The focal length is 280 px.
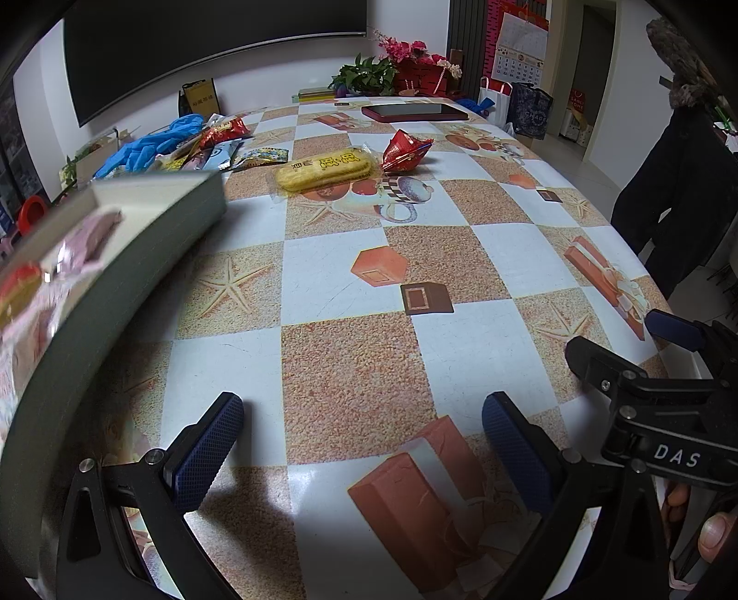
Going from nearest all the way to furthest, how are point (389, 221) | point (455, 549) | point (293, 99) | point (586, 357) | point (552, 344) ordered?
point (455, 549)
point (586, 357)
point (552, 344)
point (389, 221)
point (293, 99)

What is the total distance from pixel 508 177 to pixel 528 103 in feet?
4.908

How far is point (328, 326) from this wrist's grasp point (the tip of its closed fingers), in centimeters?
3.4

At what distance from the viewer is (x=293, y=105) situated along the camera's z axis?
395mm

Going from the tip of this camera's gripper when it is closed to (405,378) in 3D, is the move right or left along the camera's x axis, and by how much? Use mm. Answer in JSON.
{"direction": "right", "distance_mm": 19}

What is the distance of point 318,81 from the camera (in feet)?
3.732

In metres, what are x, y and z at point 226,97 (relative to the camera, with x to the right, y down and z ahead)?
(-0.754, -1.205, 1.093)

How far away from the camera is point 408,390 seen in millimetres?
116

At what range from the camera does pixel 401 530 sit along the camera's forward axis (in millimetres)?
82

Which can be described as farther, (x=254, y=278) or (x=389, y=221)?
(x=389, y=221)

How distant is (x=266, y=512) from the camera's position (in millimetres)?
85

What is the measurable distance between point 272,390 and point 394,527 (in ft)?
0.247

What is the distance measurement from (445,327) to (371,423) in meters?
0.058

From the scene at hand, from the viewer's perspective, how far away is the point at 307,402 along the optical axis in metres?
0.113

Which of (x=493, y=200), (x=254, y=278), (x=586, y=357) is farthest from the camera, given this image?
(x=493, y=200)

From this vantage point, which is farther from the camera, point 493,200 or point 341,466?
point 493,200

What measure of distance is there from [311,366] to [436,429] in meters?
0.060

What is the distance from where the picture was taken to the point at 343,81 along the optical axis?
0.991m

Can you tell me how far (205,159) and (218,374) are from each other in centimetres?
25.6

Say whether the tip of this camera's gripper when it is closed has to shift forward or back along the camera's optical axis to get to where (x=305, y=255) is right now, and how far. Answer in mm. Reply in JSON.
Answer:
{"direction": "forward", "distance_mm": 32}

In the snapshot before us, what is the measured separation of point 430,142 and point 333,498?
0.844ft

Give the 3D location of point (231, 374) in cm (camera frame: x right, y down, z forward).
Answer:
(-6.0, 2.7, 11.9)

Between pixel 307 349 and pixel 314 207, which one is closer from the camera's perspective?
pixel 307 349

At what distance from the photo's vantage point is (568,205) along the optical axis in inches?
8.38

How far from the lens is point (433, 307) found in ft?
0.460

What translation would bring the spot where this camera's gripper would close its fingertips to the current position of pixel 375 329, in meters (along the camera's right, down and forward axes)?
(0.006, -0.028, 0.003)

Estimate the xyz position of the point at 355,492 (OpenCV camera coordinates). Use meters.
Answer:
(-0.003, 0.066, 0.091)
